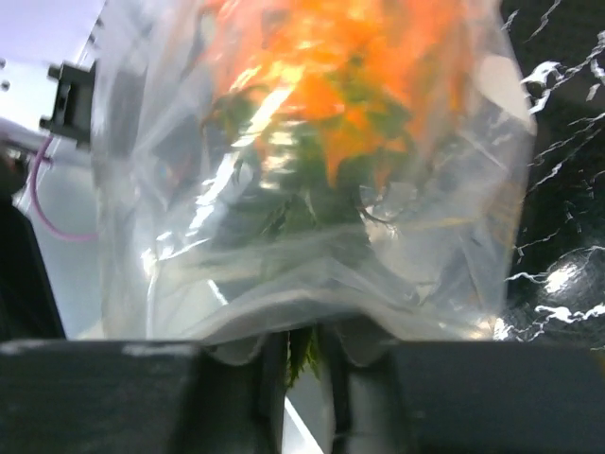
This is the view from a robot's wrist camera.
how far away is point 318,38 from the camera in this shot
Answer:
Roughly 10 cm
Depth reading at point 64,155?
Answer:
Roughly 63 cm
Along the viewing direction, how far away is point 77,49?
Answer:
Roughly 61 cm
